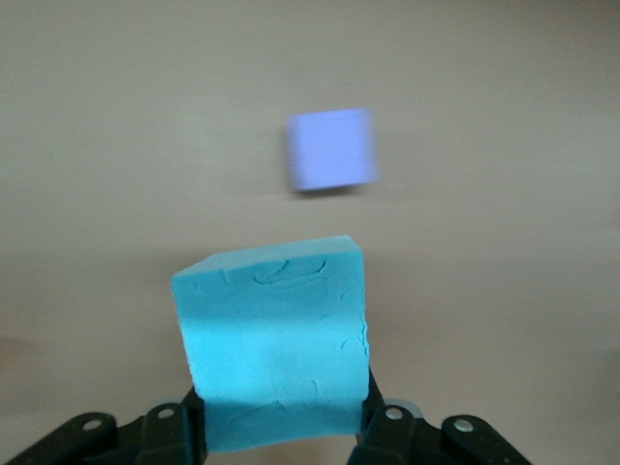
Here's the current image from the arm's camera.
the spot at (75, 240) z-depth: 12.9 in
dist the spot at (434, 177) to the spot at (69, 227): 13.2 in
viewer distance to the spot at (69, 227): 12.9 in
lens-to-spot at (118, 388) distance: 13.6 in
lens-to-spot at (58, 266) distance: 13.0 in
